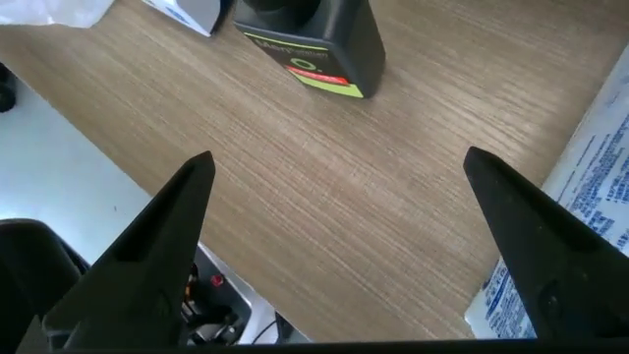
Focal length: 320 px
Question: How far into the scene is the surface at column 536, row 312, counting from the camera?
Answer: roughly 84 millimeters

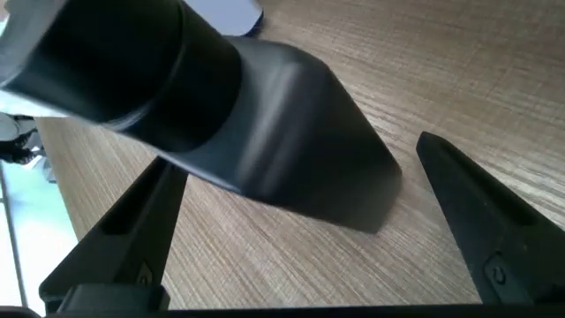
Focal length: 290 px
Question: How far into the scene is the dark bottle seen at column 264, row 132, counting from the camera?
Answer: roughly 67 millimeters

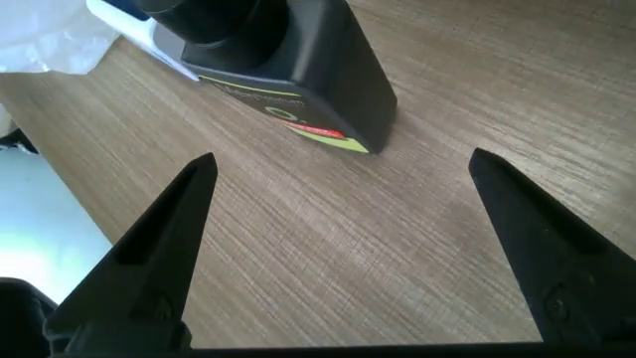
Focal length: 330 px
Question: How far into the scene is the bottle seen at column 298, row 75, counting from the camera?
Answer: roughly 111 millimeters

